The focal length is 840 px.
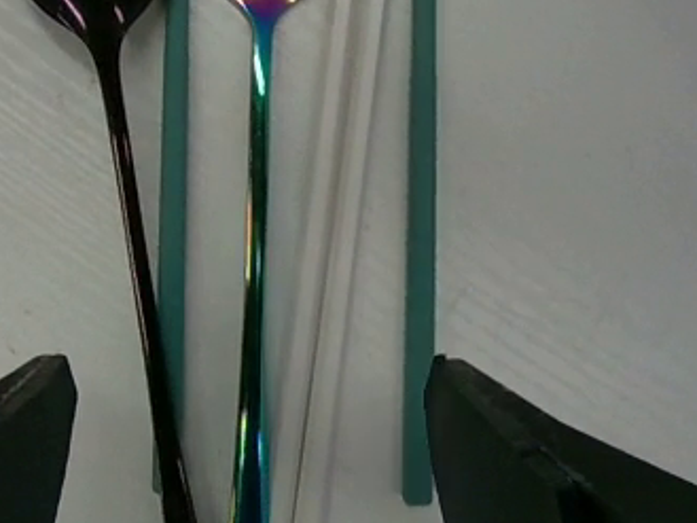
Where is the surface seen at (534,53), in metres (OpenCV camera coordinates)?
(0.042, -0.048, 0.199)

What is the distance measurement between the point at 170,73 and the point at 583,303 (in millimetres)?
112

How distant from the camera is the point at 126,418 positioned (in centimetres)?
19.3

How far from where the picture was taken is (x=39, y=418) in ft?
0.400

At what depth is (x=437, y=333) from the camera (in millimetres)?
203

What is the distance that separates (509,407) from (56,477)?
73 mm

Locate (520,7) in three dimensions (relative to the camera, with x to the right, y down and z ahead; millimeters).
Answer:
(39, -58, 197)

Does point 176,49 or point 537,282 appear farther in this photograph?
point 537,282

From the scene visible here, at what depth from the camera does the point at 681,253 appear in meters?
0.210

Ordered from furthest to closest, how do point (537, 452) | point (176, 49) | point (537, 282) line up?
point (537, 282), point (176, 49), point (537, 452)

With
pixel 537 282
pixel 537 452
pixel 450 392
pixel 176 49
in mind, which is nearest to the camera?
pixel 537 452

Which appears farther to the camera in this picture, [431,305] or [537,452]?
[431,305]

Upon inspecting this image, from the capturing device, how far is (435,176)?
7.77 inches

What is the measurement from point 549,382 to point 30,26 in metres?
0.148

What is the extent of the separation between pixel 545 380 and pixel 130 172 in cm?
11.0

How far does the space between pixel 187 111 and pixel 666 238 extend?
11.7 centimetres

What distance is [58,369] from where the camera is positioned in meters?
0.137

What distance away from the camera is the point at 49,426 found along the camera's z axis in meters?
0.130

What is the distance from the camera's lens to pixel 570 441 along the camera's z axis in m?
0.103

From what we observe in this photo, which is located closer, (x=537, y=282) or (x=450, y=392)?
(x=450, y=392)

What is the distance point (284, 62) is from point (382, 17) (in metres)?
0.024

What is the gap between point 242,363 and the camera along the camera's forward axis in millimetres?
194

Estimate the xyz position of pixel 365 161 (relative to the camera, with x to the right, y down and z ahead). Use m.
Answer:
(0.003, -0.023, 0.195)
